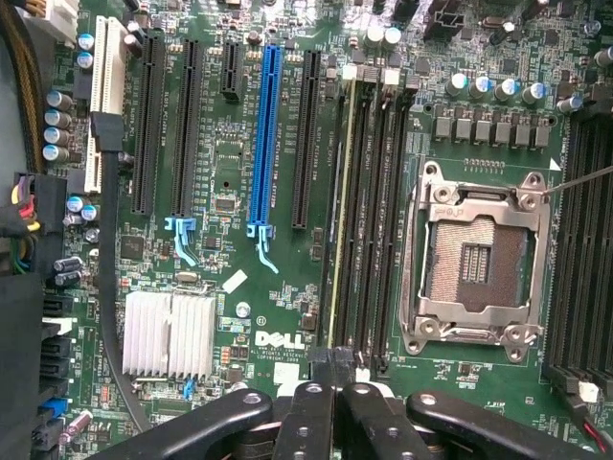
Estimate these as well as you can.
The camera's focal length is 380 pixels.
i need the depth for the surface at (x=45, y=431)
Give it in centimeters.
Seen from the camera, the surface at (x=45, y=431) lies at a depth of 19.1cm.
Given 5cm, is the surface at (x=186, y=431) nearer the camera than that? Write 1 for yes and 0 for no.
0
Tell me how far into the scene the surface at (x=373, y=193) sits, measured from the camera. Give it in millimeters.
The camera is separated from the surface at (x=373, y=193) by 197mm.
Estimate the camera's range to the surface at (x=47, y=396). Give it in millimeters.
The z-distance from the camera to the surface at (x=47, y=396) is 190mm.
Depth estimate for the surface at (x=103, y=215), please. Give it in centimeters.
In this image, the depth of the surface at (x=103, y=215) is roughly 18.6cm.
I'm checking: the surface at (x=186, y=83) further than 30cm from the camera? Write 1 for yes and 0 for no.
0
